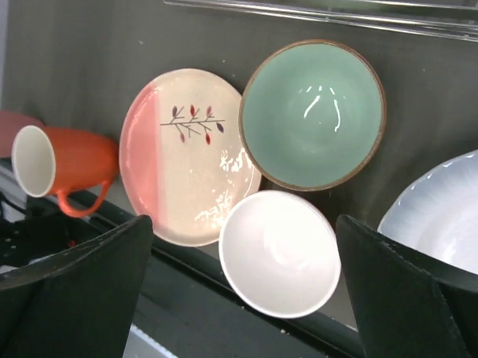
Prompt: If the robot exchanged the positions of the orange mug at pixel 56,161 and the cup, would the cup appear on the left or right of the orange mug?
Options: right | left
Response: left

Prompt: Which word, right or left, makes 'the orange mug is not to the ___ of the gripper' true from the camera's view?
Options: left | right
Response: right

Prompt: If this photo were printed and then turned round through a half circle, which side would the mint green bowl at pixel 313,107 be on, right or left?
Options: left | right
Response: left

